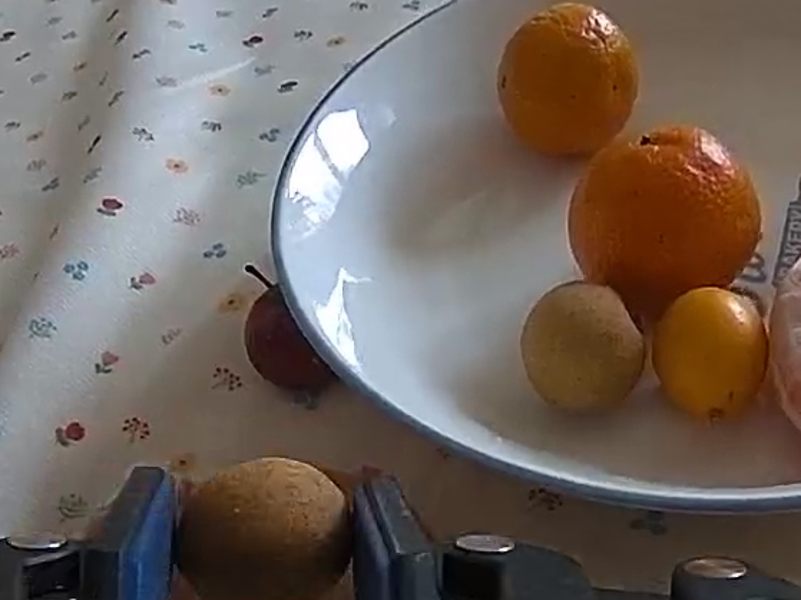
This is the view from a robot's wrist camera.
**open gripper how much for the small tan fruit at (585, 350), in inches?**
0.9 inches

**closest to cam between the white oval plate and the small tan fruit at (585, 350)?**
the small tan fruit

